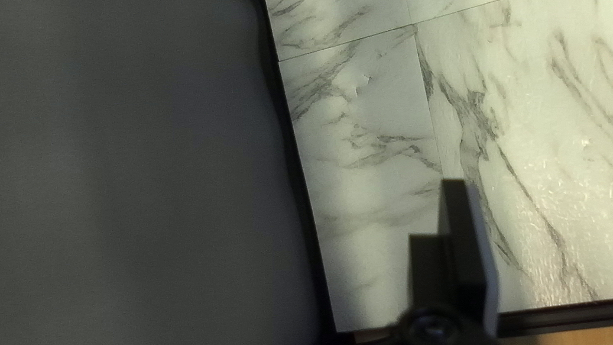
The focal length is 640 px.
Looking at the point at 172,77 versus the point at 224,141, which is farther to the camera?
the point at 224,141

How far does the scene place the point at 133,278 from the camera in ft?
1.622

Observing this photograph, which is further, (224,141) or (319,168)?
(319,168)

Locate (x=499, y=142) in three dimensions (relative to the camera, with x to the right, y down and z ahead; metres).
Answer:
(0.192, -0.030, 0.624)

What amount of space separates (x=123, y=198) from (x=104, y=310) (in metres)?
0.086

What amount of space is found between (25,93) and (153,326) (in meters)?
0.189

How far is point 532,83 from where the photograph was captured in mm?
605

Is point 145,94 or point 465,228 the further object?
point 145,94

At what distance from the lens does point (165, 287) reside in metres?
0.523

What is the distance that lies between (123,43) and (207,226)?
167 millimetres

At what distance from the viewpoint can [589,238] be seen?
23.36 inches

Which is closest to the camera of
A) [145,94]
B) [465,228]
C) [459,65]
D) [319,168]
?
[465,228]

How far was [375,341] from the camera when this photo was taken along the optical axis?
69.7cm

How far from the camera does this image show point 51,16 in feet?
1.587

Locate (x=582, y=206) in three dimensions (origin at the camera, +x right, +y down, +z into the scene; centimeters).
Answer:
(26.8, 3.2, 59.4)

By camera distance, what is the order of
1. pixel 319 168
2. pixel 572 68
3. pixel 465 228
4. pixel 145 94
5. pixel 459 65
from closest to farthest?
1. pixel 465 228
2. pixel 145 94
3. pixel 572 68
4. pixel 459 65
5. pixel 319 168

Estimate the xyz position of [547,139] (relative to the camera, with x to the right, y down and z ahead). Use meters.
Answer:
(0.234, -0.032, 0.603)

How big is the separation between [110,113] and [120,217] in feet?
0.262

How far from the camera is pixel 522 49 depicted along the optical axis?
23.88 inches

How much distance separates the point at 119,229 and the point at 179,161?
9.7cm

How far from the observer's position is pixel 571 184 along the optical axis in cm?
59.7

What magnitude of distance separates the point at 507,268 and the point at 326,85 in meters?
0.272

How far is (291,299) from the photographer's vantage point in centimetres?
67.8
